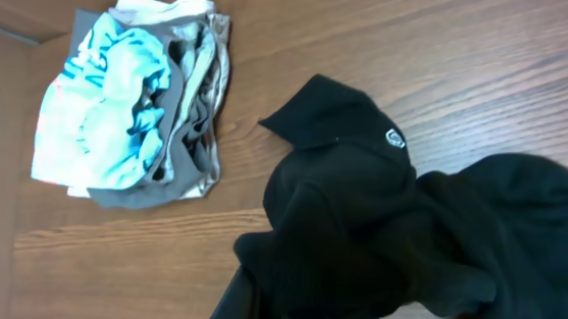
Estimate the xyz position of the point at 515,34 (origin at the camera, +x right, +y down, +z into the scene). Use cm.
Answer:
(24.8, -13.5, 36.0)

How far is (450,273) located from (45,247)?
2.025 ft

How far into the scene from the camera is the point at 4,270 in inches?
22.27

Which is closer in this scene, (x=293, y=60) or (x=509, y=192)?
(x=509, y=192)

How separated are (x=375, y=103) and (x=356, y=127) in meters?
0.055

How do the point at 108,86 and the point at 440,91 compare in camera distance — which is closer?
the point at 440,91

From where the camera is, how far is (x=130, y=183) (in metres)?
0.405

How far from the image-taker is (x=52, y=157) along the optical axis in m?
0.431

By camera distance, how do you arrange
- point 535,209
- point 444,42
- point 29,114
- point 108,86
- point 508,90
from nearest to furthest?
point 535,209
point 508,90
point 444,42
point 108,86
point 29,114

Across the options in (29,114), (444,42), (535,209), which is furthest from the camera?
(29,114)

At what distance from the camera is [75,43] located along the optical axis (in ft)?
1.549

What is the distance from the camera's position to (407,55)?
395 millimetres

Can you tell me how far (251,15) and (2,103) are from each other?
51.0 cm

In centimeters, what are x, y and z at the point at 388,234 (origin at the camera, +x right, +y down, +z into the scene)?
(9.3, 6.7, 30.1)

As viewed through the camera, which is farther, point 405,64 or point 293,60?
point 293,60

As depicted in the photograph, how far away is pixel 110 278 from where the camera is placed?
1.622 ft

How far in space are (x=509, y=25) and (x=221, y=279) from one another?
1.474 ft

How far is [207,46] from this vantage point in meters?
0.422

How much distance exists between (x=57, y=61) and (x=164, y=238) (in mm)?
434

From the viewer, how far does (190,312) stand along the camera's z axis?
1.447 feet

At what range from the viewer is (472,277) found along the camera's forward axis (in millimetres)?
293

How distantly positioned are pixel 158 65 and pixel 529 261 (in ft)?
1.500

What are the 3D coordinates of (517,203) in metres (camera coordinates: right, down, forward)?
(0.226, 0.042, 0.328)
